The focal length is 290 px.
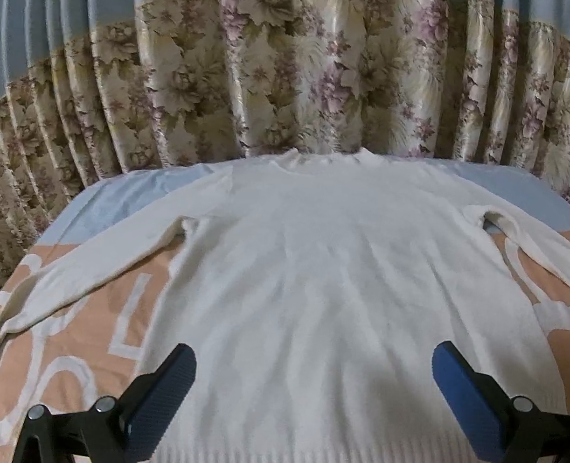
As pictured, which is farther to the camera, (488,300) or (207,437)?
(488,300)

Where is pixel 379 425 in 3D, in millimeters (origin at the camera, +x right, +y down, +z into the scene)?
(60, 127, 151)

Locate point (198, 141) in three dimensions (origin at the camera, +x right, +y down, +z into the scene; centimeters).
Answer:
(-23.5, -24.5, 73.0)

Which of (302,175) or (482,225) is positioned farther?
(302,175)

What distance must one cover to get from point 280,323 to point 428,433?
14.7 centimetres

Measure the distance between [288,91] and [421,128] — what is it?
0.345 metres

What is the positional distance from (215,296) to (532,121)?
0.812 metres

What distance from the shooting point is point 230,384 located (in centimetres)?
18.9

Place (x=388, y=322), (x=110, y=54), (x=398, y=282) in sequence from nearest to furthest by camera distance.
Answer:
(x=388, y=322)
(x=398, y=282)
(x=110, y=54)

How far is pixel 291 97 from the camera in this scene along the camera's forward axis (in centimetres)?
70.2

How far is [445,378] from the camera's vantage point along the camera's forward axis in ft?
0.277

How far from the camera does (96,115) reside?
64.2 cm

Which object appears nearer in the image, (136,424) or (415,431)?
(136,424)

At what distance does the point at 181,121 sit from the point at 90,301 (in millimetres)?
520

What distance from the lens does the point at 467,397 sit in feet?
0.217

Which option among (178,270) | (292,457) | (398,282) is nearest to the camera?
(292,457)

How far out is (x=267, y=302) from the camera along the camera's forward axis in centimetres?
25.1

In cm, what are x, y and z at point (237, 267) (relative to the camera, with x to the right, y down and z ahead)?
(-4.9, 3.6, 29.1)

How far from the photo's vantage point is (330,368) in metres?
0.191

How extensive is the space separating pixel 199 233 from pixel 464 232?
1.055 ft

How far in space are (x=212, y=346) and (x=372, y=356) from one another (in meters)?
0.129

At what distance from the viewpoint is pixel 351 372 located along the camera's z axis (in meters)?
0.186

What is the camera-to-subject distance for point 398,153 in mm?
695
